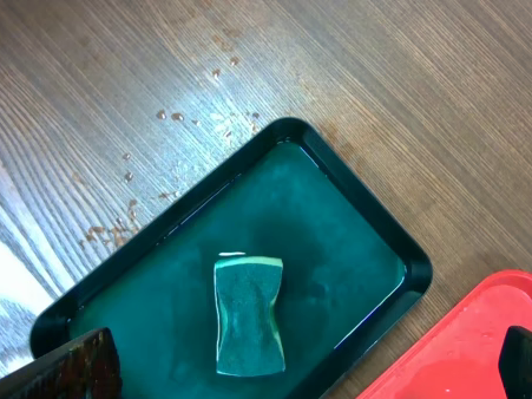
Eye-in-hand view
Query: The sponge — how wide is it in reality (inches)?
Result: 1.7
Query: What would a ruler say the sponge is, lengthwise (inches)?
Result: 3.6
